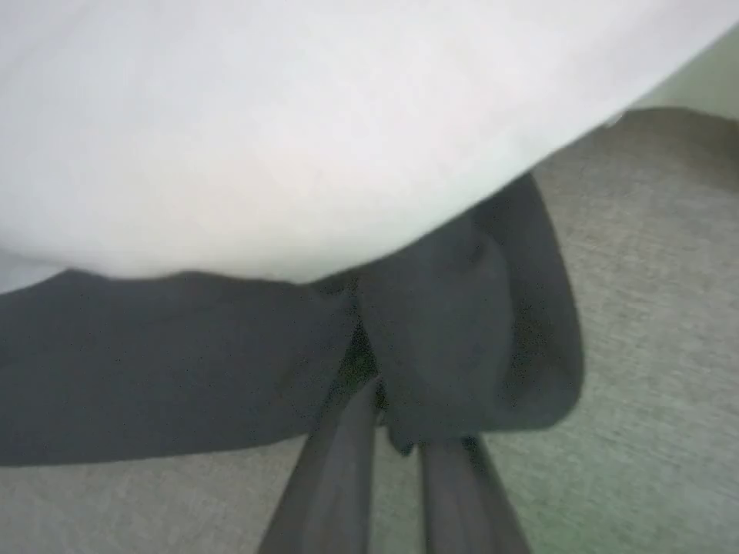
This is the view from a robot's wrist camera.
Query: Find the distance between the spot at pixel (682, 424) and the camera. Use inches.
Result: Roughly 3.2 inches from the viewpoint.
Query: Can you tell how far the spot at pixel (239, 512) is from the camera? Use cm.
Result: Somewhere near 10.2 centimetres.
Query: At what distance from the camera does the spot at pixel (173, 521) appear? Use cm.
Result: The camera is 10.7 centimetres from the spot at pixel (173, 521).
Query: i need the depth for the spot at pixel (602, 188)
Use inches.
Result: Depth: 3.8 inches.
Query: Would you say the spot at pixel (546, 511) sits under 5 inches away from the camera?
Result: yes
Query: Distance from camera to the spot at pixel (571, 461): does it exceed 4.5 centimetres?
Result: yes
